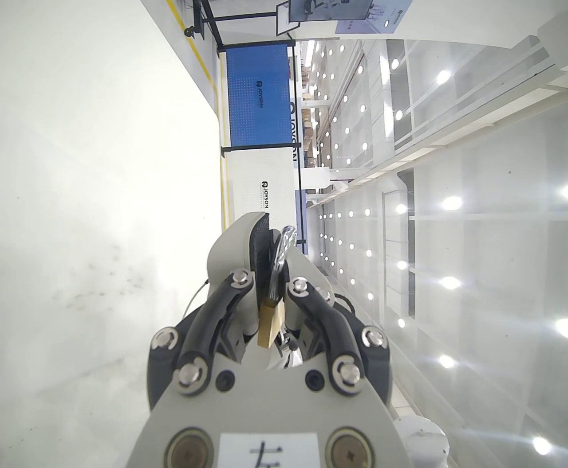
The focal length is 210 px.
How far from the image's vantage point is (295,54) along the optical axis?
287.0cm

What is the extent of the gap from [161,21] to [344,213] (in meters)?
5.85

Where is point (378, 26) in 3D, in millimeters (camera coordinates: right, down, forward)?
(1339, -2712, 2561)

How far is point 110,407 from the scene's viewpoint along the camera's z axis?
22.4 cm

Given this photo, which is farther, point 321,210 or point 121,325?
point 321,210

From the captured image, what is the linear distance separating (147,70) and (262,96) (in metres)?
3.05

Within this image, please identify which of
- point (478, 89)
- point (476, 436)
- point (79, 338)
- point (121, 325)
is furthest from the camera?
point (476, 436)

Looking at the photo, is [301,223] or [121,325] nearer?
[121,325]

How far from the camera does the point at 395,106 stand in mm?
4168

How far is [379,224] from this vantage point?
5.25 meters

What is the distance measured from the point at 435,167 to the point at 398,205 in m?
1.06

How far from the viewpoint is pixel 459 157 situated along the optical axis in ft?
11.49

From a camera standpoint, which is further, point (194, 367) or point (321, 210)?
point (321, 210)

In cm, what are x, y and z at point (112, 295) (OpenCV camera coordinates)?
(-18.6, 7.0, 23.3)

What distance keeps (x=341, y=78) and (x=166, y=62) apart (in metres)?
5.97

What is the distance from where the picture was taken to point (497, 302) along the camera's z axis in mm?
3071

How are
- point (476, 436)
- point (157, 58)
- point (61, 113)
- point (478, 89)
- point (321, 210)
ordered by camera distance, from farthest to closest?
point (321, 210) → point (476, 436) → point (478, 89) → point (157, 58) → point (61, 113)

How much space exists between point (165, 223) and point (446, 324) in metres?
5.15

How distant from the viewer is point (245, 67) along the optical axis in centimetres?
279.5

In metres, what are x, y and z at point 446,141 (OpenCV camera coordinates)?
(2.940, -1.616, 3.508)

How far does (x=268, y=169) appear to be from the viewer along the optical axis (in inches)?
118.18

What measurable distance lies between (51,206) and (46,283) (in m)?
0.06

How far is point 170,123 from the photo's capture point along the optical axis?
35.8 cm
